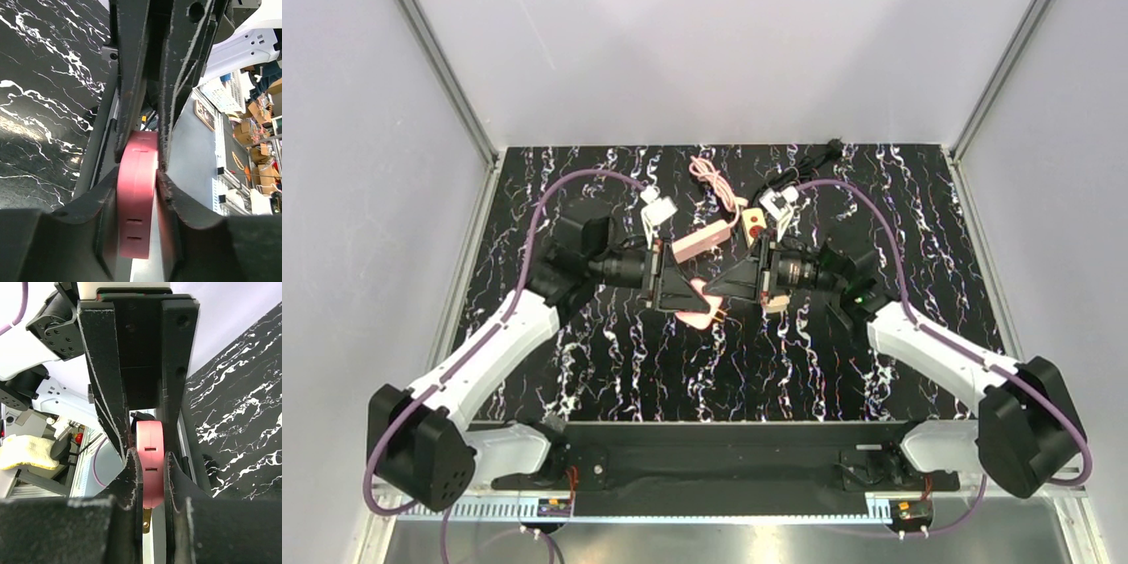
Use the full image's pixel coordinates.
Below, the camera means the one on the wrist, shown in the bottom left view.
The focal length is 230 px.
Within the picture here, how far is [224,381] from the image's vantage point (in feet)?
1.864

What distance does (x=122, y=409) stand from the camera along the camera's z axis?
0.155 metres

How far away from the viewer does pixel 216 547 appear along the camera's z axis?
31 millimetres

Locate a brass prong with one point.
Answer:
[146, 522]

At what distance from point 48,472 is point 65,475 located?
0.480 m

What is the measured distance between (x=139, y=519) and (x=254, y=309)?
71.1cm

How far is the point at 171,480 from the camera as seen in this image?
93 mm

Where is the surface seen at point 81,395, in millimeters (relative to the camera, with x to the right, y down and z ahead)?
(-125, -57, 495)

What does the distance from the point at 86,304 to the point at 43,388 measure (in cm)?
37.0

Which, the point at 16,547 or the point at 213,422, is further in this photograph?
the point at 213,422

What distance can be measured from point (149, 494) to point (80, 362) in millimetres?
697

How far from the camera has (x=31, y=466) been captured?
2339mm

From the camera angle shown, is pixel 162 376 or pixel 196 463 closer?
pixel 162 376

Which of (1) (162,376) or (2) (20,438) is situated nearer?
(1) (162,376)

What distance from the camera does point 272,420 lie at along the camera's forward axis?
40.7 centimetres

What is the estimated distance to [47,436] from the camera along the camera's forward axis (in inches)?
108.22

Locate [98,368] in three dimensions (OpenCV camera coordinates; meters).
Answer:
(-0.026, -0.034, 0.146)

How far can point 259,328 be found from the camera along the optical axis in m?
0.566
